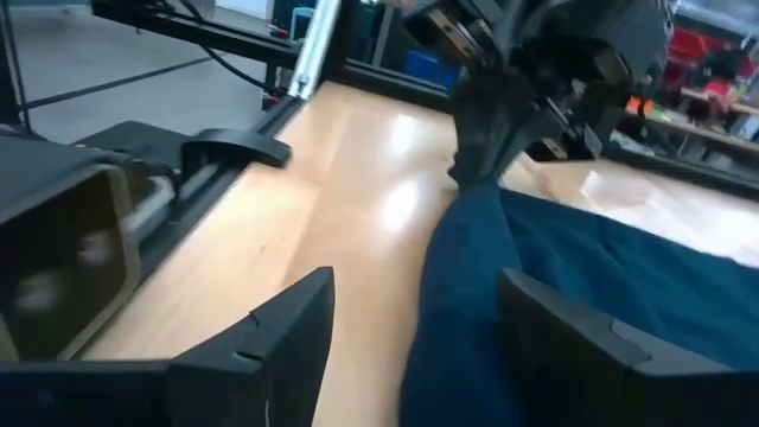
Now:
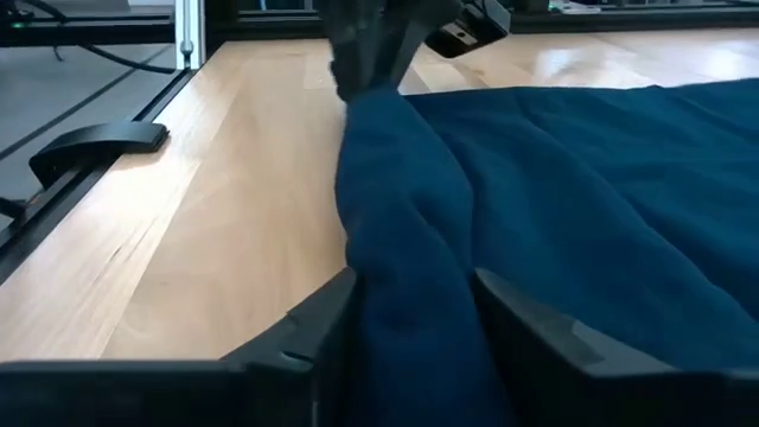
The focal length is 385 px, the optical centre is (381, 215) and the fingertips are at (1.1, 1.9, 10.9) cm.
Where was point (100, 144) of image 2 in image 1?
[239, 147]
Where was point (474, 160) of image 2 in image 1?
[552, 264]
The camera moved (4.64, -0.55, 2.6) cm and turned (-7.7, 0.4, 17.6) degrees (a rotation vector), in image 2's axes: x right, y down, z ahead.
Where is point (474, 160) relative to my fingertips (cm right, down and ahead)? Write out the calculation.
In image 1: (552, 264)
Lens distortion: small
Corrected for the turn = (552, 264) rotated by (7.7, -0.4, -17.6) degrees = (548, 159)
Parallax in x = 548 − 474 = 74 px
Pixels from centre = 548 − 381 = 167 px
Depth = (focal length × move right − pixels from centre × move ahead) / parallax = (385 × 4.64 − 167 × 2.6) / 74 = (1786.4 − 434.2) / 74 = 1352.2 / 74 = 18.3 cm
Right of the camera = (x − centre x) × depth / focal length = (474 − 381) × 18.3 / 385 = 4.4 cm
Down from the camera = (y − centre y) × depth / focal length = (160 − 215) × 18.3 / 385 = -2.6 cm
Offset = (right, down, depth) − fingertips = (4.4, -2.6, 18.3) − (1.1, 1.9, 10.9) = (3.3, -4.5, 7.4) cm
Would closing now pinch that exact spot? no
